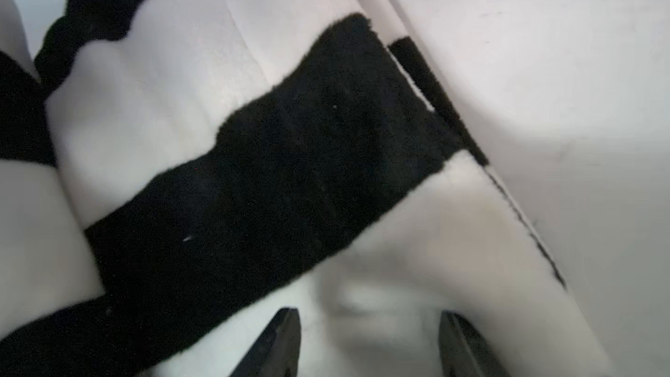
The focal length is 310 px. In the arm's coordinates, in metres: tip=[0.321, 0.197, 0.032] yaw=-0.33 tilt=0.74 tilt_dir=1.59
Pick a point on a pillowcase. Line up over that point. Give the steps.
Pillowcase: at (220, 138)
Where the gripper would land: (377, 315)
Gap right in the image ≈ -0.068 m
Gap up in the image ≈ 0.060 m
Image right, in the arm's axes = (cos(yaw), sin(yaw)) = (cos(-0.33), sin(-0.33)) = (0.946, -0.324)
Image up, in the arm's axes = (-sin(yaw), cos(yaw)) = (0.324, 0.946)
Move = gap right × image right + gap up × image up = -0.068 × (0.946, -0.324) + 0.060 × (0.324, 0.946) = (-0.045, 0.079) m
Target = tip + move = (0.321, 0.197) + (-0.045, 0.079) = (0.276, 0.276) m
Length of the move = √((-0.045)² + 0.079²) = 0.091 m
Lined up before moving (within 0.02 m)? 0.091 ≥ 0.02, so no
